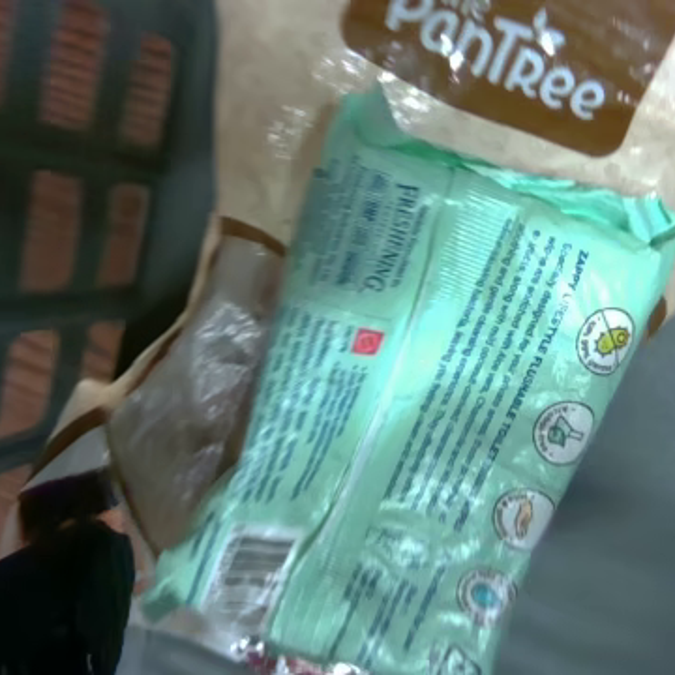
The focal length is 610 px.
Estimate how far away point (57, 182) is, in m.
0.14
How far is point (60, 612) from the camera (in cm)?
8.1
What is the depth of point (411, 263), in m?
0.11
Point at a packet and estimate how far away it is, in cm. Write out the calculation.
Pixel: (479, 270)
Opposite edges: (268, 356), (571, 477)
Span in pixels = √((571 − 268)² + (477 − 356)²) = 326 px
Real span ≈ 6.2 cm
Distance from the camera = focal length × real span / span in pixels = 610 × 6.2 / 326 = 11.6 cm
